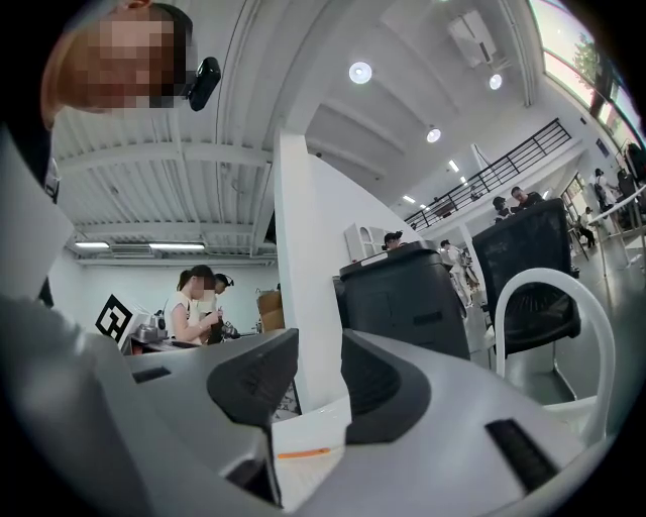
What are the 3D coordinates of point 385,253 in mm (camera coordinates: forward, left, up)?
(630, -267, 7)

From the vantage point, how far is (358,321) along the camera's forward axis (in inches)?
29.30

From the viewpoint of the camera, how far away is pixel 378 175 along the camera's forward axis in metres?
5.924

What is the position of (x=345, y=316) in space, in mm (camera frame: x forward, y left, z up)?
(853, -133, -358)

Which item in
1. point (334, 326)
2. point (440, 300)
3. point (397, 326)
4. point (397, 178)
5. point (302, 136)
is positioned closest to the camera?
point (440, 300)

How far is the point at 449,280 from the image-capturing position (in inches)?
21.72

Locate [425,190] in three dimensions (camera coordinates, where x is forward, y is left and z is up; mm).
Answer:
(5186, -4115, 2624)

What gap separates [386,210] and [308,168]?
9.210 ft

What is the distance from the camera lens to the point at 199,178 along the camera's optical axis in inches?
64.61

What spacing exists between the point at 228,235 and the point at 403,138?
638.0 cm

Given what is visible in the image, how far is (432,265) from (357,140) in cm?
553.8

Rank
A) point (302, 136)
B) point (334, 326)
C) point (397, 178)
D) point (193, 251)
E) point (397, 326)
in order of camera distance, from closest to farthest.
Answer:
point (397, 326), point (334, 326), point (302, 136), point (193, 251), point (397, 178)

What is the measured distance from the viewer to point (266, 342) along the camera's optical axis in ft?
0.265

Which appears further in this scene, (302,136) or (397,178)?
(397,178)

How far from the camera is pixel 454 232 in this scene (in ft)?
13.767

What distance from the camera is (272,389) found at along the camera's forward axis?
75 mm

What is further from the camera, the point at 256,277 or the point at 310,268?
the point at 256,277

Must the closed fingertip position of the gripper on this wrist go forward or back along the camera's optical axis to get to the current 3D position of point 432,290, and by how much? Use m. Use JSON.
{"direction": "forward", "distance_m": 0.433}

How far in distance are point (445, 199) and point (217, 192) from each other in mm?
6958

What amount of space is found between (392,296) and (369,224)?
229.5 cm

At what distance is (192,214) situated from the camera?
7.451 ft

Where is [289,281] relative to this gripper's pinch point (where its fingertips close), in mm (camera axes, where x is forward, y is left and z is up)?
(617, 157, -71)

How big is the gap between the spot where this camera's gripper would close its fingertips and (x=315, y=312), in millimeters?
641

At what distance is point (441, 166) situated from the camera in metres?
4.156

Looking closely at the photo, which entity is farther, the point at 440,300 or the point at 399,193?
the point at 399,193

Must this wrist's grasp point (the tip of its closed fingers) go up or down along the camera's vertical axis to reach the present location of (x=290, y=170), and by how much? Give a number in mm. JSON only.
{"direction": "up", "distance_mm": 654}

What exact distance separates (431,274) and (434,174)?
642.7cm
